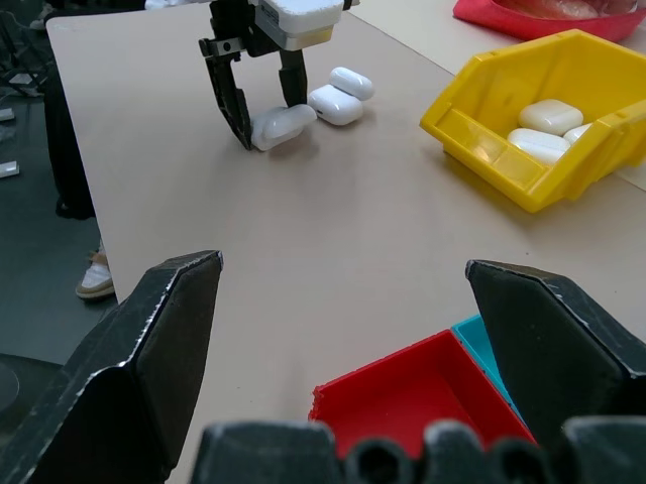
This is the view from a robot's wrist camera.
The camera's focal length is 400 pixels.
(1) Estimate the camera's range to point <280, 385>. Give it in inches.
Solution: 7.9 inches
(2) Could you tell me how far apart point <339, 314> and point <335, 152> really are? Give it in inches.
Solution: 6.4 inches
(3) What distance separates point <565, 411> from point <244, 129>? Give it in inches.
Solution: 11.7 inches
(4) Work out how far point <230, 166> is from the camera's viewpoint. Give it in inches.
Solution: 12.9 inches
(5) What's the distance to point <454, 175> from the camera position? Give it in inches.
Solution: 12.7 inches
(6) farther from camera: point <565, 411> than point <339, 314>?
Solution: no
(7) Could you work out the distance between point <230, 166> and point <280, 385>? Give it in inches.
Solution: 7.5 inches
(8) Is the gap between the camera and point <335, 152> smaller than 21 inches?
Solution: yes
